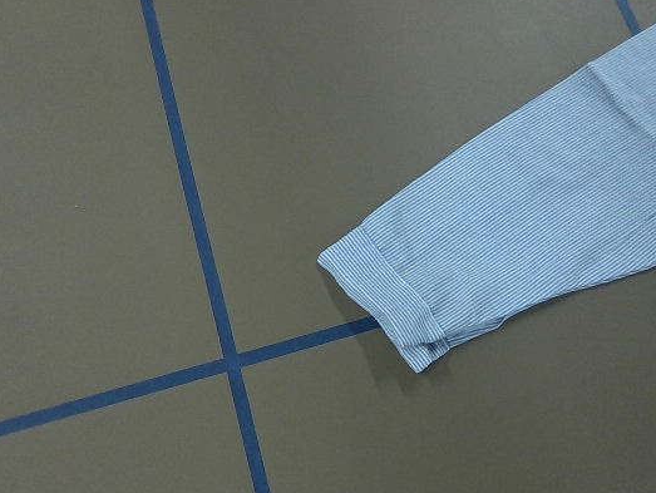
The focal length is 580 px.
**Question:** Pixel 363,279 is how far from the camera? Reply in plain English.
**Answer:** 16.8 inches.

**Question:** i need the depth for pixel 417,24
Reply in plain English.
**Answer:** It's about 19.7 inches away.

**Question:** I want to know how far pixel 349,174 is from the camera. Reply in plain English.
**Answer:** About 18.2 inches from the camera.

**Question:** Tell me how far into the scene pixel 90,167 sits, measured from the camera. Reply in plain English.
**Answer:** Roughly 18.2 inches.

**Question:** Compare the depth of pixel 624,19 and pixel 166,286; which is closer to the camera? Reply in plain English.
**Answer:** The closer one is pixel 166,286.

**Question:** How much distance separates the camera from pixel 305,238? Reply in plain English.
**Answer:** That's 17.6 inches.

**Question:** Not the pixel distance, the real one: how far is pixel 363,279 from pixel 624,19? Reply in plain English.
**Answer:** They're about 13.1 inches apart.

